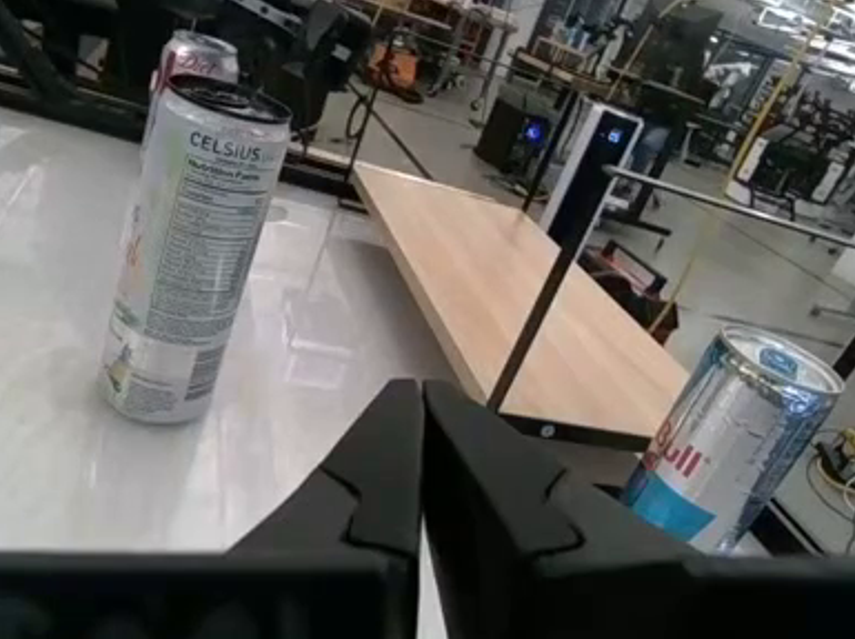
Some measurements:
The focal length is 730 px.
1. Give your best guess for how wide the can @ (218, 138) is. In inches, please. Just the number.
2.2
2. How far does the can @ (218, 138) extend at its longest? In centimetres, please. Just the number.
15.8
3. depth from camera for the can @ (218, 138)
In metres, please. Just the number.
0.286
